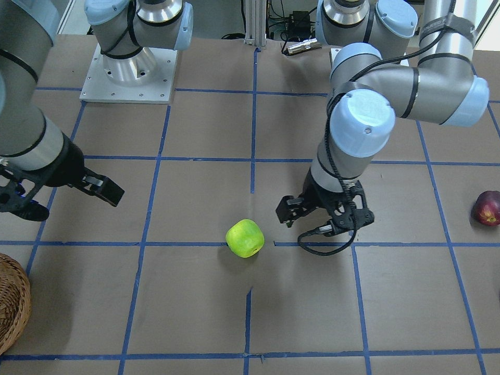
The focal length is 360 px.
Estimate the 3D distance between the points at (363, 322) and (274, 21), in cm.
203.4
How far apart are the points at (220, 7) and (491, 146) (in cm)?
195.2
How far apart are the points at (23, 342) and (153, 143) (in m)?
0.53
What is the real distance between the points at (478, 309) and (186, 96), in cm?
93.7
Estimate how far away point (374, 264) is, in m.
0.84
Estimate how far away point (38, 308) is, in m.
0.76
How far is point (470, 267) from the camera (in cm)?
85.3
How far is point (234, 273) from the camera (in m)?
0.82
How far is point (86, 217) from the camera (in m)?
0.87
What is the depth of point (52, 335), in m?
0.74
